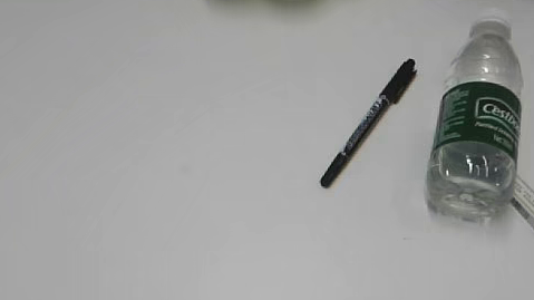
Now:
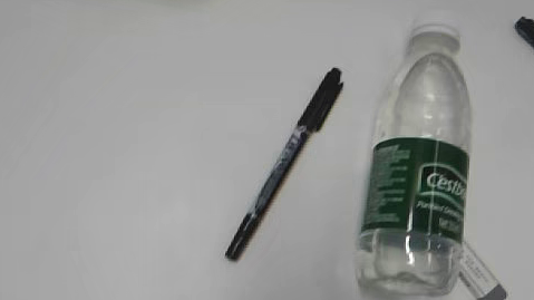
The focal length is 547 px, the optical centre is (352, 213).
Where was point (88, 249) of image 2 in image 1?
[217, 174]
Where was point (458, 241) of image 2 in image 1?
[512, 157]
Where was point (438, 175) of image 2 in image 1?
[492, 105]
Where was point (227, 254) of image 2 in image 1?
[322, 182]
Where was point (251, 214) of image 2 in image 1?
[341, 153]
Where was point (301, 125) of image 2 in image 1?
[382, 95]
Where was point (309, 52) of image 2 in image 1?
[391, 52]
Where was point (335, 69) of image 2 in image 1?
[410, 60]
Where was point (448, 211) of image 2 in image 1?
[502, 131]
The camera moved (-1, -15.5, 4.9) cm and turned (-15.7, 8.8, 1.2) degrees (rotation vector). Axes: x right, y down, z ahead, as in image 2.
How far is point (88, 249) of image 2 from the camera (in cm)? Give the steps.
Same point in image 1: (217, 174)
Lens distortion: small
With the camera's turn undone = (217, 174) rotated by (15.7, -8.8, -1.2) degrees = (109, 14)
Shift in y = 14 - 249 = -235 px
Pixels from centre = 14 - 213 = -199 px
Depth = (focal length * move down - pixels from centre * move ahead) / shift = (547 * (-15.5) - (-199) * 4.9) / (-235) = (-8478.5 - (-975.1)) / (-235) = -7503.4 / (-235) = 31.9 cm
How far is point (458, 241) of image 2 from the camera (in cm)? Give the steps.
Same point in image 1: (512, 157)
Lens distortion: small
With the camera's turn undone = (512, 157) rotated by (15.7, -8.8, -1.2) degrees = (428, -1)
Shift in y = -1 - 241 = -242 px
Pixels from centre = -1 - 213 = -214 px
Depth = (focal length * move down - pixels from centre * move ahead) / shift = (547 * (-15.5) - (-214) * 4.9) / (-242) = (-8478.5 - (-1048.6)) / (-242) = -7429.9 / (-242) = 30.7 cm
